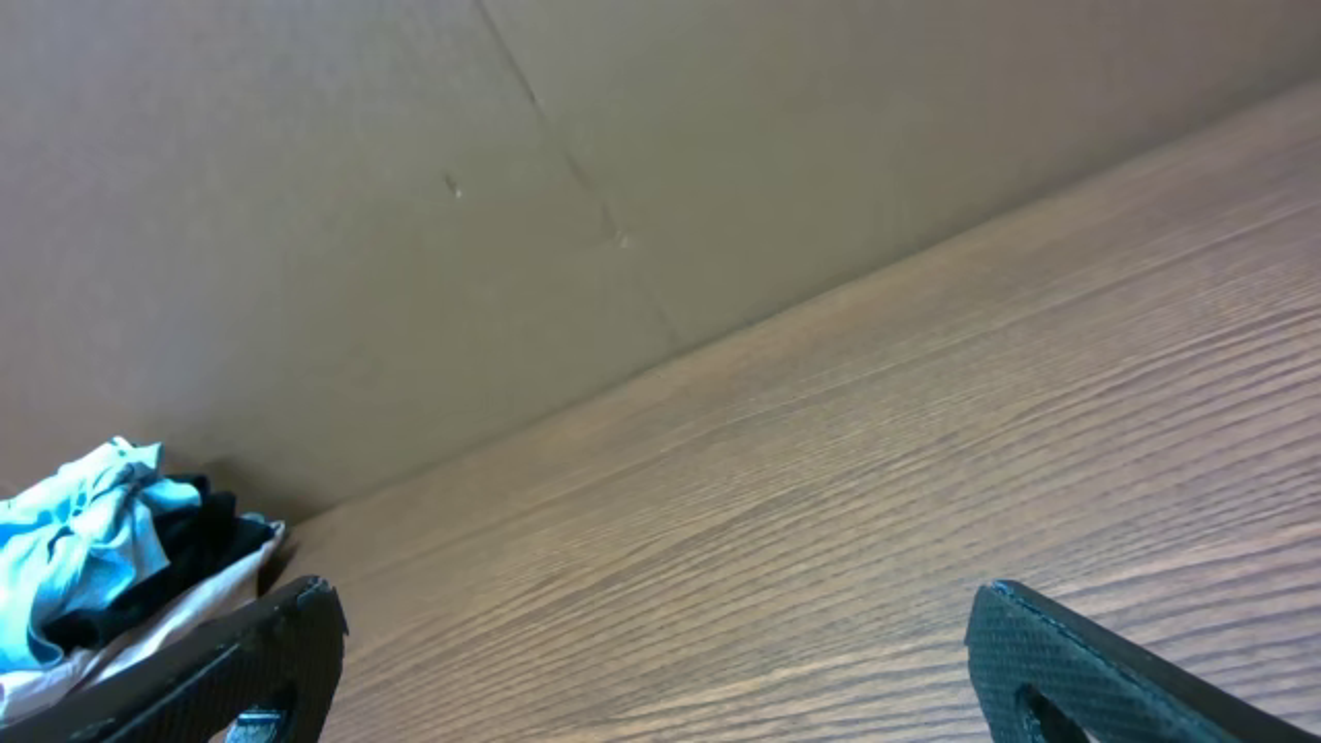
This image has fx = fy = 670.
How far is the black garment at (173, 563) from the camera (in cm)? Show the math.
True span ≈ 17.9 cm
Edges: (93, 649), (234, 499)
Apparent span = √((234 - 93)² + (649 - 499)²) = 206 px
Distance = focal length × true span / apparent span = 670 × 17.9 / 206 = 58.2 cm
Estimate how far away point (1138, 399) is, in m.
0.33
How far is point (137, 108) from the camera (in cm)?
54.5
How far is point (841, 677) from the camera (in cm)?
28.4
